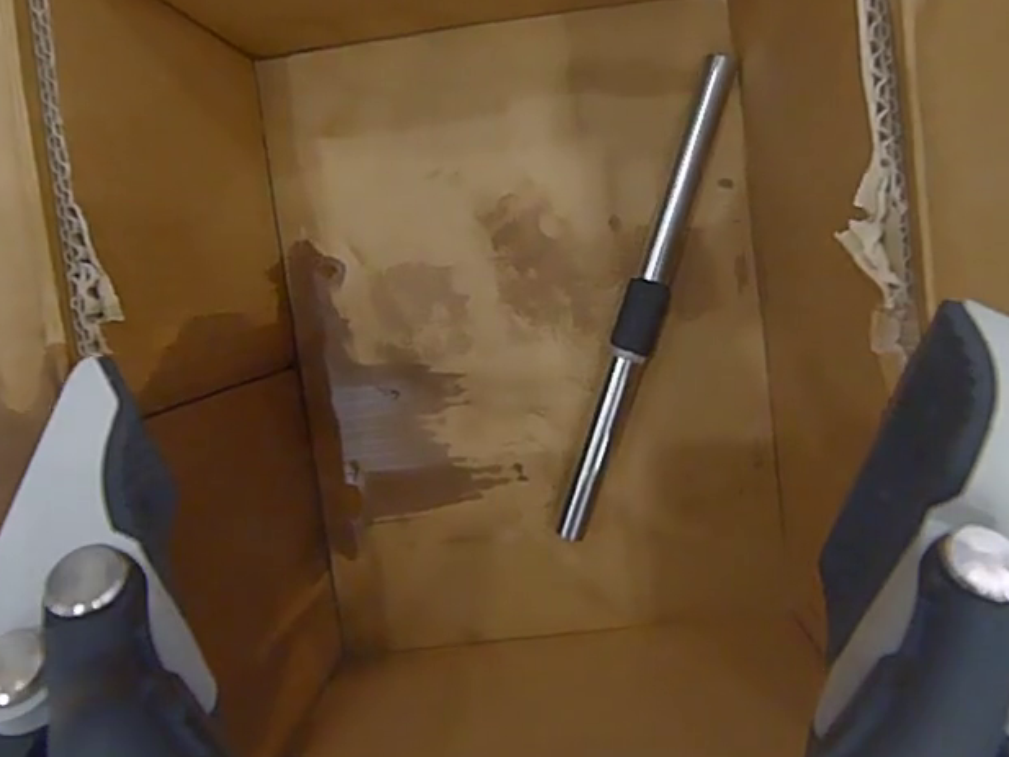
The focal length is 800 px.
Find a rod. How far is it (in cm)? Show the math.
Position in the image: (643, 311)
Edges: (569, 540), (724, 54)
Span in pixels = sqrt((724 - 569)^2 + (540 - 54)^2) = 510 px
Real span ≈ 22.6 cm
Distance = focal length * real span / span in pixels = 800 * 22.6 / 510 = 35.5 cm
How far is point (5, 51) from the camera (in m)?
0.210
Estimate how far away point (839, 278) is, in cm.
26.0
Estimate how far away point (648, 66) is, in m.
0.355
